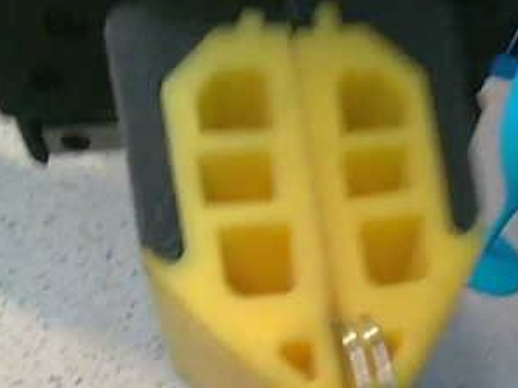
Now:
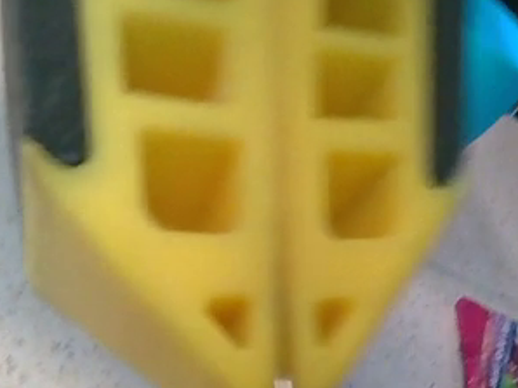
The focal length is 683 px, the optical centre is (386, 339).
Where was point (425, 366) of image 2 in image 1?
out of view
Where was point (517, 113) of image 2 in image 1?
out of view
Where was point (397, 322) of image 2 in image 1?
out of view
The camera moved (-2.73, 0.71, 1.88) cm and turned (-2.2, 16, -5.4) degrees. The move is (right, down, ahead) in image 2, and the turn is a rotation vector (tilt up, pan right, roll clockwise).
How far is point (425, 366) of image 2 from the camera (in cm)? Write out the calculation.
In image 1: out of view, so can't triangulate
Depth ≈ 44.2 cm
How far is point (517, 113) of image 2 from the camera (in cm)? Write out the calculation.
In image 1: out of view, so can't triangulate
Depth ≈ 86.4 cm
